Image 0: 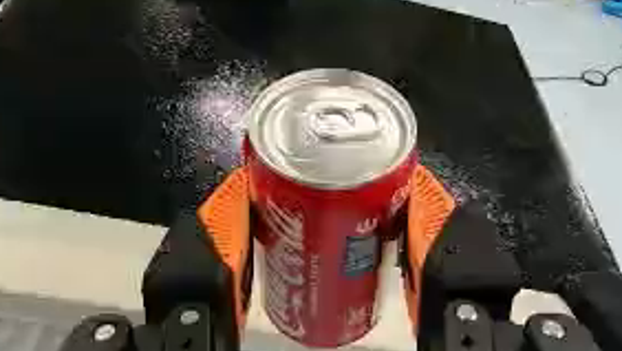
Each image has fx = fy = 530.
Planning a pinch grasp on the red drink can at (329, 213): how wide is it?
Looks like 4.7 cm.
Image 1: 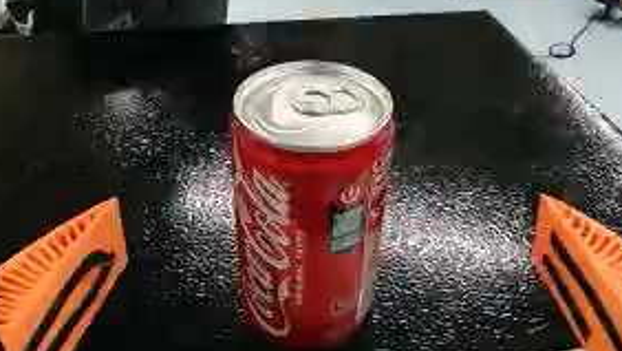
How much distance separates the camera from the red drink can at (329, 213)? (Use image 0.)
About 16.2 cm from the camera.
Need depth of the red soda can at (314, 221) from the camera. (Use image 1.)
Its depth is about 17.6 cm.
